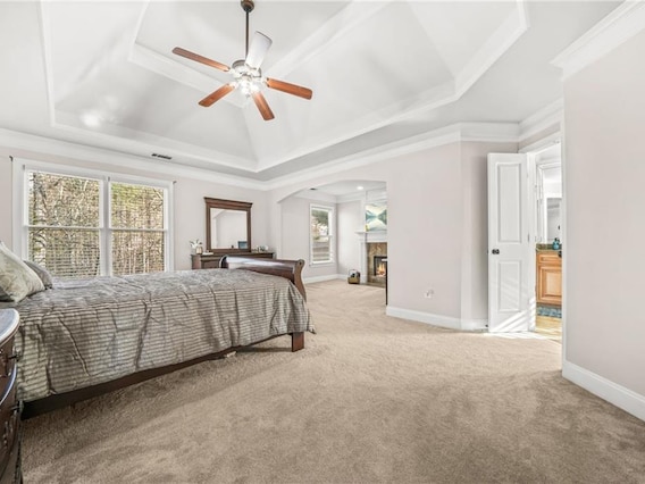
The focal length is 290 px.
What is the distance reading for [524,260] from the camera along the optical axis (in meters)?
3.43

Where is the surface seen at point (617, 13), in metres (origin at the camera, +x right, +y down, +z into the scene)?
(1.84, -1.42, 1.79)

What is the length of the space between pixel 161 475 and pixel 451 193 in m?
3.66

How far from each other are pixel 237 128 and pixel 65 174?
245cm

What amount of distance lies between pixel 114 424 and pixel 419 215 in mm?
3653

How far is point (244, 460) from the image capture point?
1436 mm

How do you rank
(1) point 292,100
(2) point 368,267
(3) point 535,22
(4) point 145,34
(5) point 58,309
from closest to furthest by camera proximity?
(5) point 58,309 < (3) point 535,22 < (4) point 145,34 < (1) point 292,100 < (2) point 368,267

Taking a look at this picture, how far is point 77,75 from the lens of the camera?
126 inches

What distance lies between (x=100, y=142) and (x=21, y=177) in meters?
0.99

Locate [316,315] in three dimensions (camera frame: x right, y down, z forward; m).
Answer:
(-0.08, 1.05, 4.21)

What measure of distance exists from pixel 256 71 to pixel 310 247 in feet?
17.8

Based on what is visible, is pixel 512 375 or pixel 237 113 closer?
pixel 512 375

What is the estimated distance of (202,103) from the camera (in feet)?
9.37

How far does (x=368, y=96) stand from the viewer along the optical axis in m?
3.46

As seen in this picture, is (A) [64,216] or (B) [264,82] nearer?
(B) [264,82]

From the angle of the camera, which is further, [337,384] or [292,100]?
[292,100]

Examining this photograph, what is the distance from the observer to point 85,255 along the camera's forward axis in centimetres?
428

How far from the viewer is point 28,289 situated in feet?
5.59

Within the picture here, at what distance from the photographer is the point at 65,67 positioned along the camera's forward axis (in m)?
3.03

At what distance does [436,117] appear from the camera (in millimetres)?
3341

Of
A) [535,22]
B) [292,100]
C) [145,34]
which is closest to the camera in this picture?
[535,22]

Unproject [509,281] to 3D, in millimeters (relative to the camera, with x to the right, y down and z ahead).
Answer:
(2219, 463, 3443)

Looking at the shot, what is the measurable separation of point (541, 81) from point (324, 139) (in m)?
2.57
